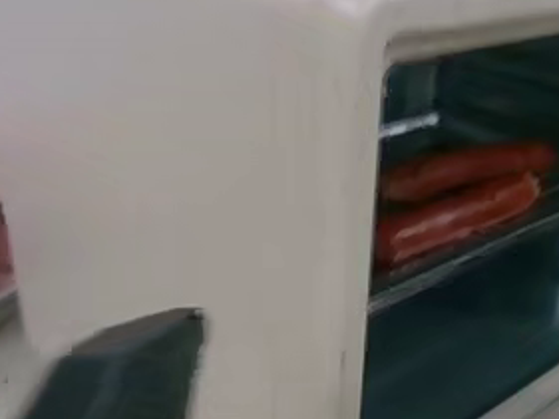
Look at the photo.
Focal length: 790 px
From where the picture was taken, the sausages @ 460,199 is about 33.6 cm away.
From where the picture was taken, the point at 275,275 is about 19.4 cm away.
From where the picture was taken, the point at 460,227 is about 32.2 cm away.
From where the picture was taken, the point at 249,239 is about 19.8 cm away.
From where the picture was taken, the point at 430,269 is about 30.3 cm away.
From where the picture was taken, the point at 285,346 is about 20.1 cm away.
